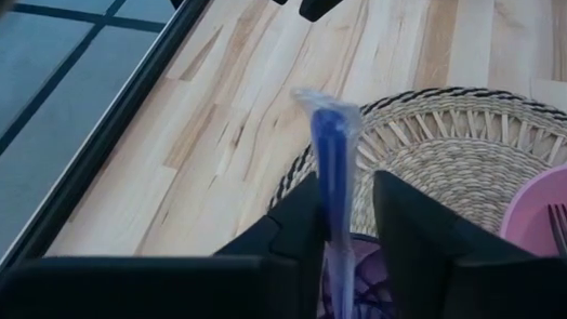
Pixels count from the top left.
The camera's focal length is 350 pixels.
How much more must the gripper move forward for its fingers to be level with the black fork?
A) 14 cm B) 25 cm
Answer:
A) 14 cm
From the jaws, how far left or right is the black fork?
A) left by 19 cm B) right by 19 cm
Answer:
B) right by 19 cm
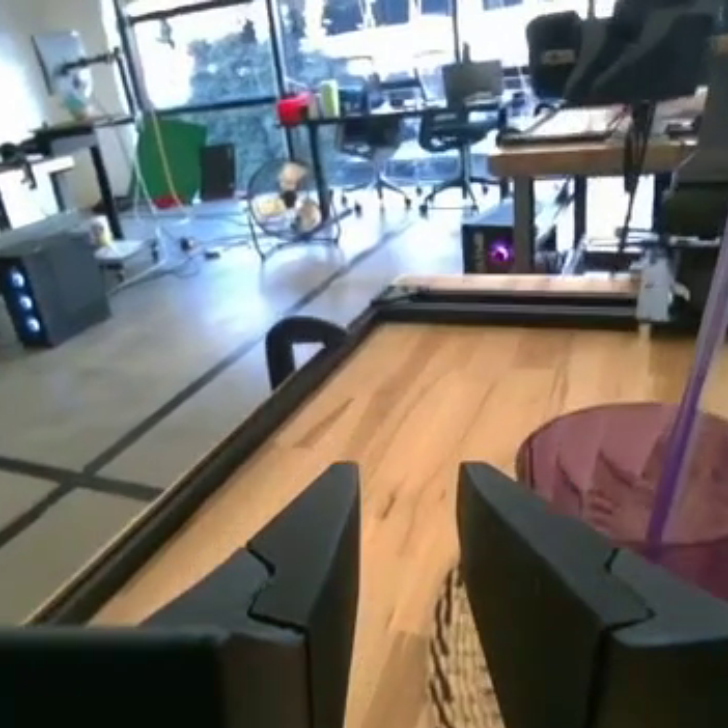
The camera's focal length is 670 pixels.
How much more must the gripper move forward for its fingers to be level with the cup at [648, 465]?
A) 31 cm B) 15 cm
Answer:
B) 15 cm
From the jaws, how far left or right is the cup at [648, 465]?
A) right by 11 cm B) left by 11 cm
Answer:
A) right by 11 cm
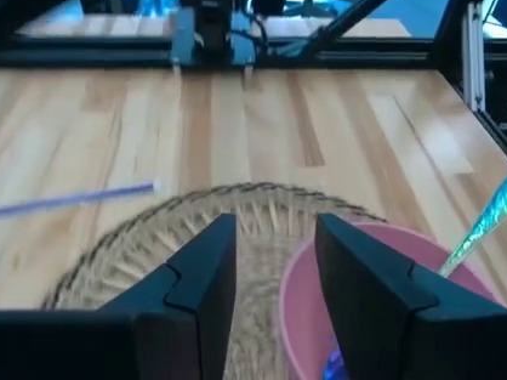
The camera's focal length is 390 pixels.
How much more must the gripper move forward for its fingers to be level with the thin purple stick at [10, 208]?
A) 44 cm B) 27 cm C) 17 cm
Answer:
B) 27 cm
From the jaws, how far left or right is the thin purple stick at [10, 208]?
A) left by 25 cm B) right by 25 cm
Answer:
A) left by 25 cm
